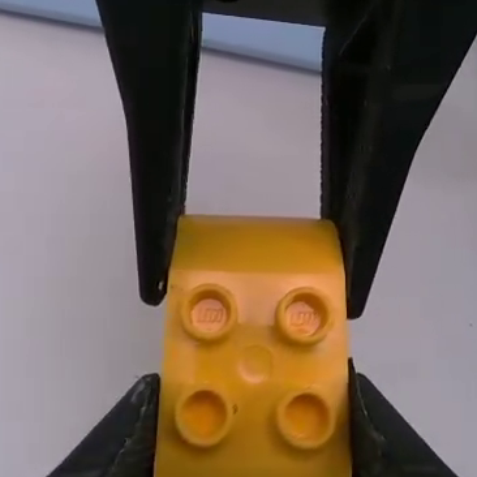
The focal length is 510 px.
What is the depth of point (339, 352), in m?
0.088
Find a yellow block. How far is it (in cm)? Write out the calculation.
Location: (253, 442)
Edges: (163, 371), (347, 371)
Apparent size = 347 - 163 = 184 px
True size ≈ 3.2 cm
Distance = focal length * true size / apparent size = 510 * 3.2 / 184 = 8.9 cm
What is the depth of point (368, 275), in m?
0.096
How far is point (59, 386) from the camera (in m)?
0.260
